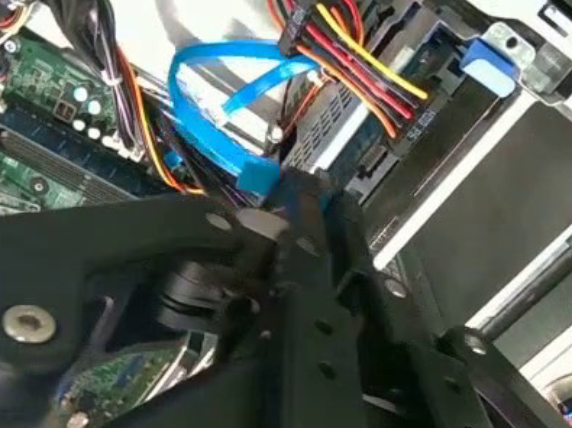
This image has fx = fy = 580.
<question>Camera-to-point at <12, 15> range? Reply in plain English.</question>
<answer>Roughly 28.3 centimeters from the viewpoint.</answer>
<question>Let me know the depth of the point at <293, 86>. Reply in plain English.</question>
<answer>29.2 centimeters, roughly.</answer>
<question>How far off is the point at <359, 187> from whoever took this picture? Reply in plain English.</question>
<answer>The depth is 20.0 centimeters.</answer>
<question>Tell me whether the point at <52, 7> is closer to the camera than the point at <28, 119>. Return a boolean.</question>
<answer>True</answer>
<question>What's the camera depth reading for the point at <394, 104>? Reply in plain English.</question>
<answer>The camera is 18.1 centimeters from the point at <394, 104>.</answer>
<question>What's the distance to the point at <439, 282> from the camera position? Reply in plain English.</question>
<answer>27.9 centimeters.</answer>
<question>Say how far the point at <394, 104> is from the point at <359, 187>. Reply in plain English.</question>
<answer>approx 3.2 centimeters</answer>
